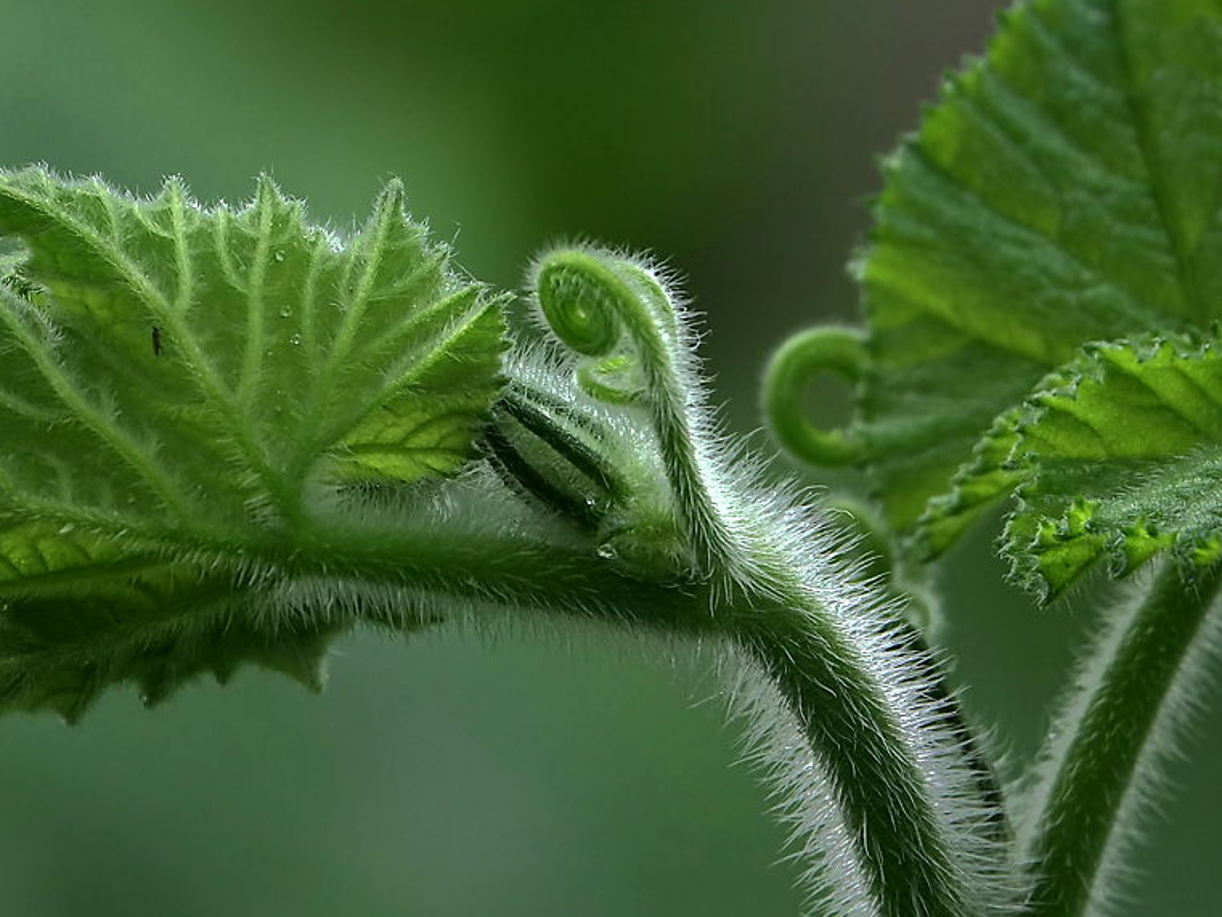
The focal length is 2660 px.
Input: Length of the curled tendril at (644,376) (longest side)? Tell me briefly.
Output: It's 0.021 metres long.
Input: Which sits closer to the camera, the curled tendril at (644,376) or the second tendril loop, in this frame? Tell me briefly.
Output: The curled tendril, I think.
